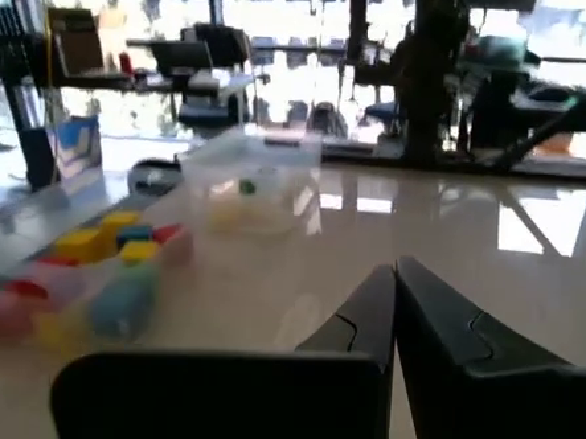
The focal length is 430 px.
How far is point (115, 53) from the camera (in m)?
2.421
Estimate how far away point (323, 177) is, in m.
0.696
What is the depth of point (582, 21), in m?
3.415
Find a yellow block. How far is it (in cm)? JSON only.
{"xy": [140, 251], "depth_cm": 38.5}
